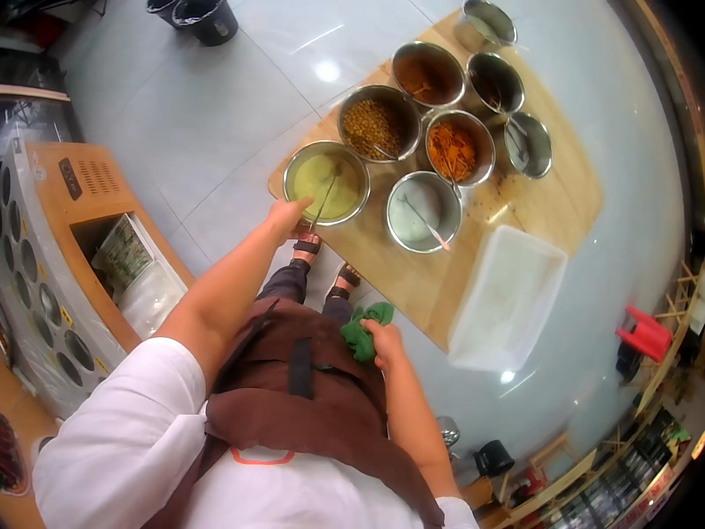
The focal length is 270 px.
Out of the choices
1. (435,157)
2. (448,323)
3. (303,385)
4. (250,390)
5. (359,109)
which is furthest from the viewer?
(448,323)

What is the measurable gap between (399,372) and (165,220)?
1138mm

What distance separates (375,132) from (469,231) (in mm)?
318

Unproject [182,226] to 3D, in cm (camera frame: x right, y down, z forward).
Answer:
(-74.2, -17.1, 101.8)

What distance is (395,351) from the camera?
1.498ft

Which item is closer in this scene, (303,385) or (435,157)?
(303,385)

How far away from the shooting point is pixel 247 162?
3.208ft

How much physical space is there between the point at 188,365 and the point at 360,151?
49.8 centimetres

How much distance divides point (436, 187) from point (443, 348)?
1.445ft

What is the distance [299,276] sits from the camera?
999mm

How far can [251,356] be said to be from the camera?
15.65 inches

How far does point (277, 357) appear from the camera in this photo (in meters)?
0.403

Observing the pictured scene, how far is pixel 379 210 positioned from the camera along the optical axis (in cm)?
58.8

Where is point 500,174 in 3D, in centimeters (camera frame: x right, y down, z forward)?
(37.5, -22.3, 58.6)

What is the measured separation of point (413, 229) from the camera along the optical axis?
587mm

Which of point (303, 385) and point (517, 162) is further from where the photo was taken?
point (517, 162)

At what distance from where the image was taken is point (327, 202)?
0.570 m

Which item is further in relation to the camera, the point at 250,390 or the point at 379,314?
the point at 379,314

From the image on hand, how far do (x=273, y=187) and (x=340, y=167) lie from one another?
0.150 metres

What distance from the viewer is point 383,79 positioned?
0.516 m

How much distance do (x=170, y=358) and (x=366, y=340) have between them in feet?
1.206

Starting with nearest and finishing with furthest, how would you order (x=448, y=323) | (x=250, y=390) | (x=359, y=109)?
(x=250, y=390)
(x=359, y=109)
(x=448, y=323)

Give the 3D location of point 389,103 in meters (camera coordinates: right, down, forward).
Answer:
(0.084, -0.340, 0.503)
